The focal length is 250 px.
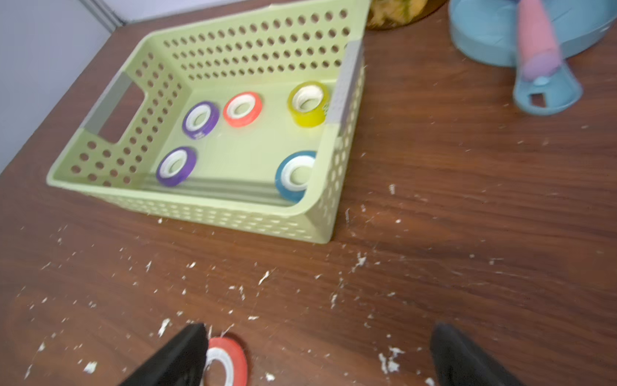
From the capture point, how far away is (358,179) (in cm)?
24.7

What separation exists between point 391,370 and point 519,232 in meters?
0.135

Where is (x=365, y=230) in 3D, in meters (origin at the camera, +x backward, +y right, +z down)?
(-0.222, 0.052, 0.032)

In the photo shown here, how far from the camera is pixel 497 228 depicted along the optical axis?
192 mm

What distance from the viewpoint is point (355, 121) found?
271mm

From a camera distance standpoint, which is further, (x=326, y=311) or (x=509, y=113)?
(x=509, y=113)

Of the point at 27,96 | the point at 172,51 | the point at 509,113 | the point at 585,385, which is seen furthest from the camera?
the point at 27,96

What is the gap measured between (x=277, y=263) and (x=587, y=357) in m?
0.217

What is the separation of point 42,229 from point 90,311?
0.663 ft

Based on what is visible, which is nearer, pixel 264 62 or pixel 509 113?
pixel 509 113

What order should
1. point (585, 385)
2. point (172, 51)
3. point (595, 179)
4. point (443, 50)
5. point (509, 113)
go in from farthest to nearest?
point (172, 51), point (443, 50), point (509, 113), point (595, 179), point (585, 385)

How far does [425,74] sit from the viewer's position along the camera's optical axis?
0.281 metres

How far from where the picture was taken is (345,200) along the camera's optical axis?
0.241m

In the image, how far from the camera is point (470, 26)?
28.1 cm

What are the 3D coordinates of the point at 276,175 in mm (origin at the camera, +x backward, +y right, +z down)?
(-269, -34, -17)

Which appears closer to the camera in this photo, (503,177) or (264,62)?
(503,177)

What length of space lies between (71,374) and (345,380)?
27.9cm

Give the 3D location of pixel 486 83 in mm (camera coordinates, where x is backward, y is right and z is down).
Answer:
(-252, 179, -103)

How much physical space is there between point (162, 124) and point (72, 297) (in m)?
0.232

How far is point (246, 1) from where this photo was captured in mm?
505

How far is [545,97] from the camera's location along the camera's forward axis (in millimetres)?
199

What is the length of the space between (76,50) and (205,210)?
28.99 inches

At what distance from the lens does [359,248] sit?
0.709 ft
